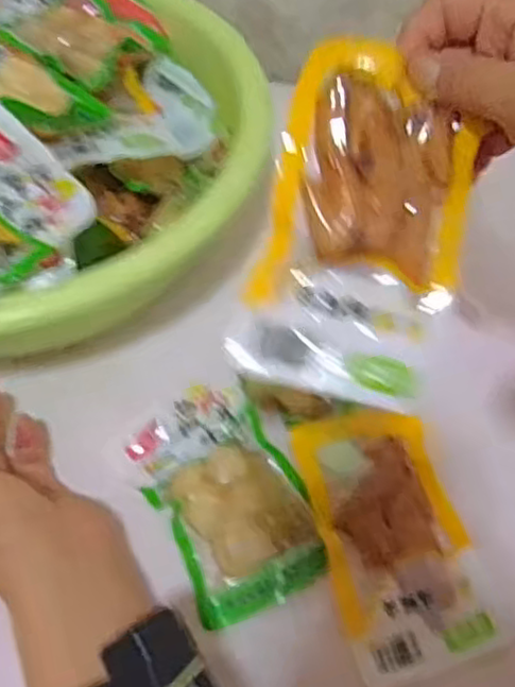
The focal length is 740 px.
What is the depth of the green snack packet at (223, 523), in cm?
39.8
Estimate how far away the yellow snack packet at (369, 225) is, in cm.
29.2
